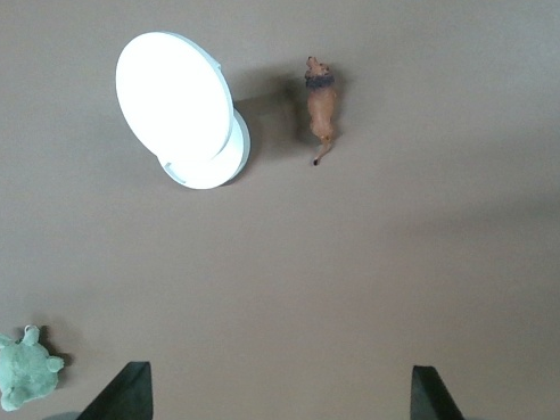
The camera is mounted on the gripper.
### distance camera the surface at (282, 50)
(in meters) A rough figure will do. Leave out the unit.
0.57

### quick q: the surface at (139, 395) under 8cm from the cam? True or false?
False.

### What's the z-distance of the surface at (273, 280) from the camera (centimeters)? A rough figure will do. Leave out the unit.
63

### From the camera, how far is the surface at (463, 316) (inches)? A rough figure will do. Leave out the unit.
24

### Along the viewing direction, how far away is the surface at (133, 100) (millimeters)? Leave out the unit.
409

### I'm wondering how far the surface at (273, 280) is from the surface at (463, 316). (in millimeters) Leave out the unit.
274

